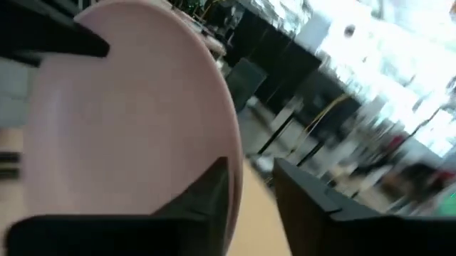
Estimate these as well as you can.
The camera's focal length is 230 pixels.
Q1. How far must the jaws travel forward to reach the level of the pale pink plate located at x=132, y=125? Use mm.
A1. Estimated 54 millimeters.

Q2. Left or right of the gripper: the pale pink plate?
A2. Going by the photo, left.

